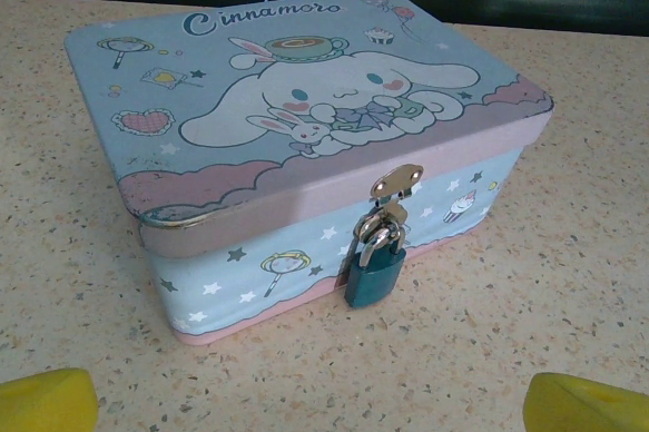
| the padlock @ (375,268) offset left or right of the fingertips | 1.1 in right |
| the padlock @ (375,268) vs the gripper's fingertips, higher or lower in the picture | higher |
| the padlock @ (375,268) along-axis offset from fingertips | 3.3 in |
